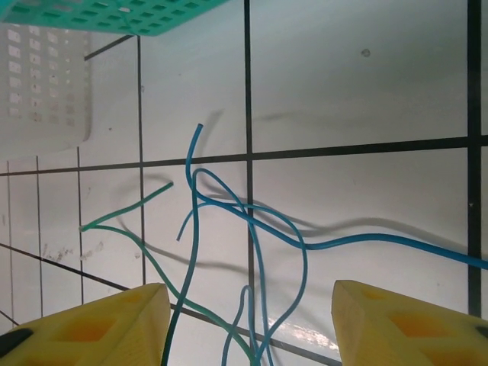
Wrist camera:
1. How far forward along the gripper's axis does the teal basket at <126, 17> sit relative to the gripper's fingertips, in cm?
About 11.7 cm.
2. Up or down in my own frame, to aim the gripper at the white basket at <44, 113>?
Up.
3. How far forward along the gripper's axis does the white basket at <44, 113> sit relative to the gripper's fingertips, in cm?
About 15.7 cm.
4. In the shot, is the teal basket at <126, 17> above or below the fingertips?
Above.
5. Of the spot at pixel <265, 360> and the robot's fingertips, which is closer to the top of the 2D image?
The robot's fingertips.
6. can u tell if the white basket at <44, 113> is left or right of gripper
Left.
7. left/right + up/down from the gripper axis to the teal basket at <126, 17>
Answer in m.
0.066 m to the left; 0.082 m up.
